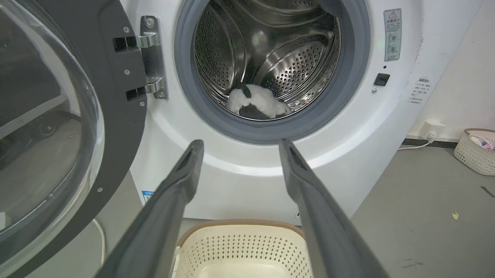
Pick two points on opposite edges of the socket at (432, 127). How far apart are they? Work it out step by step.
Real span ≈ 11.1 cm
Opposite edges: (426, 139), (436, 121)
Span in pixels = √((436 − 426)² + (139 − 121)²) = 21 px
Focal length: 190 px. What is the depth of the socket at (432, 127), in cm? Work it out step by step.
Distance from the camera = focal length × real span ÷ span in pixels = 190 × 11.1 ÷ 21 = 100.4 cm
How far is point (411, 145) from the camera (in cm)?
101.7
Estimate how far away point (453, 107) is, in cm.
92.2
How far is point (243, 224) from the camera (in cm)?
44.2
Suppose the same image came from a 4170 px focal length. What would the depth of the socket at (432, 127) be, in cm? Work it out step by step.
Distance from the camera = focal length × real span ÷ span in pixels = 4170 × 11.1 ÷ 21 = 2204.1 cm
